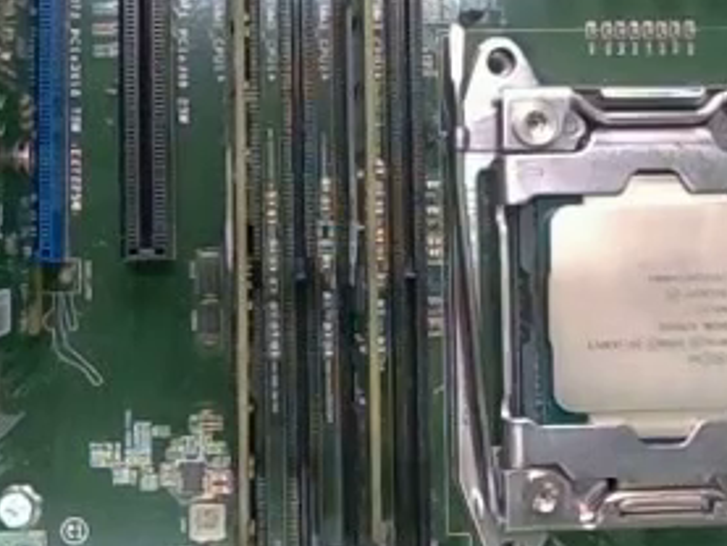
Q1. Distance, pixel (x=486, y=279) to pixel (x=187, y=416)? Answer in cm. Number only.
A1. 6.2

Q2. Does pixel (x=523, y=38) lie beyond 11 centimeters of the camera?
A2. Yep

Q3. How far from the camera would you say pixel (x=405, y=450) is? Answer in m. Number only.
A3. 0.200

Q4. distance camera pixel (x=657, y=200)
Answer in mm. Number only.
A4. 198

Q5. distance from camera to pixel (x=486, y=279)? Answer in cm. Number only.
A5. 19.9

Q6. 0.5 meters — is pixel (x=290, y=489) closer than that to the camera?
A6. Yep

